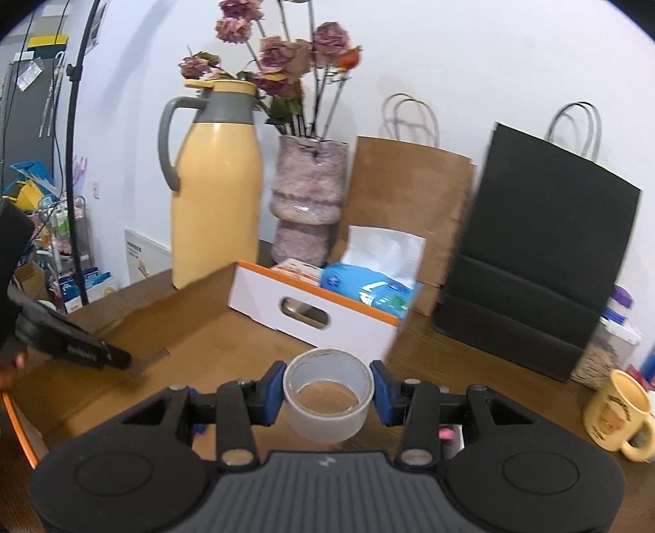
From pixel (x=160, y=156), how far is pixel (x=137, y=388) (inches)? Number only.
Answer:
10.8
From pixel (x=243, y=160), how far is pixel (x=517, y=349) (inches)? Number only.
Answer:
19.1
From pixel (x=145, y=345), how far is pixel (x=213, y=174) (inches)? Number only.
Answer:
8.9
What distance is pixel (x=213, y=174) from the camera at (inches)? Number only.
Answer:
13.9
